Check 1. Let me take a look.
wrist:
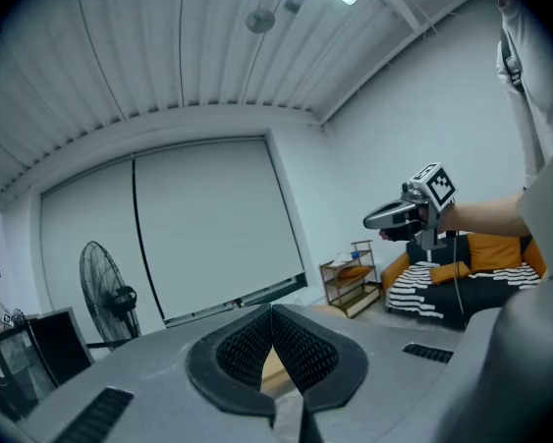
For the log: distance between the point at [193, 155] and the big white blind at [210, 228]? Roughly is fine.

Close to 93 centimeters.

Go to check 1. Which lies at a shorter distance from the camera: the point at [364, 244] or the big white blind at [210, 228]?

The big white blind at [210, 228], by the look of it.

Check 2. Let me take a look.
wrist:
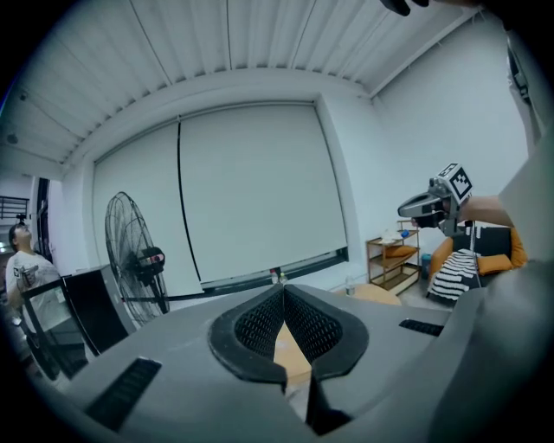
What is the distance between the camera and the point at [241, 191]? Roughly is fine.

Roughly 127 centimeters from the viewpoint.

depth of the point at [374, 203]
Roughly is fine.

Its depth is about 135 centimeters.

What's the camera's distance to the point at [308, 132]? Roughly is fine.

The point at [308, 132] sits about 141 centimeters away.

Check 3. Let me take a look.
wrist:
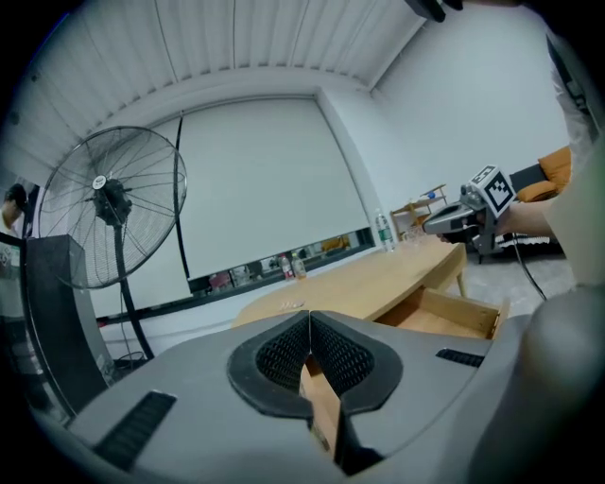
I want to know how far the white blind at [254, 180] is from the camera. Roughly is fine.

The white blind at [254, 180] sits about 118 centimeters away.

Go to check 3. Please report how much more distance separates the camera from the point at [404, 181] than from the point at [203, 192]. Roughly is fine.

I'd say 37 centimeters.

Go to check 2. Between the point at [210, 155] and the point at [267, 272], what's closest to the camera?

Closer: the point at [210, 155]

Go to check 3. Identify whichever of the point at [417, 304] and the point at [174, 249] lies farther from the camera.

The point at [174, 249], by depth.

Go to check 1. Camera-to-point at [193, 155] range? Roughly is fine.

It's 159 centimeters away.

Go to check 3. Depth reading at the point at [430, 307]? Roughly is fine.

Estimated at 27 centimeters.

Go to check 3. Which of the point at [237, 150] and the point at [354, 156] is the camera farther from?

Looks like the point at [354, 156].

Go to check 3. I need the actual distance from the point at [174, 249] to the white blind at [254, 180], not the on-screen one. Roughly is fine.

It comes to 91 centimeters.

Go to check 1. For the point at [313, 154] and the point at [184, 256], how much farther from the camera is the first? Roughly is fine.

Just about 70 centimeters.

